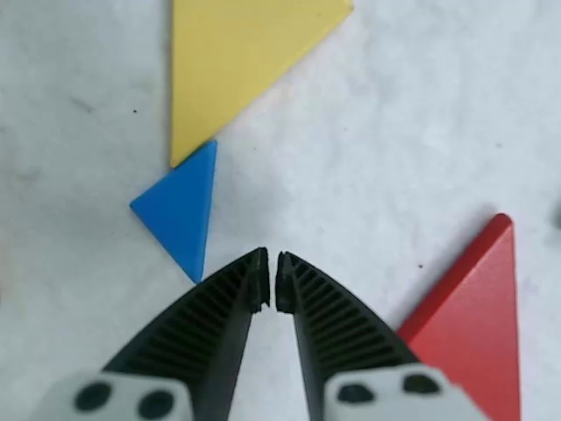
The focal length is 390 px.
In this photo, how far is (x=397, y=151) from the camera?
0.393 feet

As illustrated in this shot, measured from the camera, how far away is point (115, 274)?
135 millimetres

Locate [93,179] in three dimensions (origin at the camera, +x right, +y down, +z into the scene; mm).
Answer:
(-62, -10, 125)

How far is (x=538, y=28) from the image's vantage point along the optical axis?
10.8 cm

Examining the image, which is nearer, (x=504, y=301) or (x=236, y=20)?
(x=236, y=20)

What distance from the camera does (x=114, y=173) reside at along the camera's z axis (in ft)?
0.407

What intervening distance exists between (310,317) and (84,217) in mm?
82

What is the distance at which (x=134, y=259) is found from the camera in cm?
13.3

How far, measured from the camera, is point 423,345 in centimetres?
13.2

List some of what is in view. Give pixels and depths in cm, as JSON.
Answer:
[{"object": "red triangle", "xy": [473, 317], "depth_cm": 12.9}, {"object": "small blue triangle", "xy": [180, 211], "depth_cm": 12.0}, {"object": "yellow triangle", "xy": [241, 61], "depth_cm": 10.7}]

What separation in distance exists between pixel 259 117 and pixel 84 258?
0.076 meters

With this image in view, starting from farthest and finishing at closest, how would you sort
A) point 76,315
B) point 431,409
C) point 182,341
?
point 76,315 > point 182,341 > point 431,409

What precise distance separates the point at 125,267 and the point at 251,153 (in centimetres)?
5.9

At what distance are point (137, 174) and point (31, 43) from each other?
4.6 cm

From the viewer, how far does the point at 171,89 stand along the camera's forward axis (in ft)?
0.380

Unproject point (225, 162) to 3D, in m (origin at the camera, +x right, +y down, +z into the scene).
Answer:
(-0.020, -0.015, 0.122)

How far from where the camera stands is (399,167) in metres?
0.121

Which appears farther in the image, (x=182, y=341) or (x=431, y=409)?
(x=182, y=341)
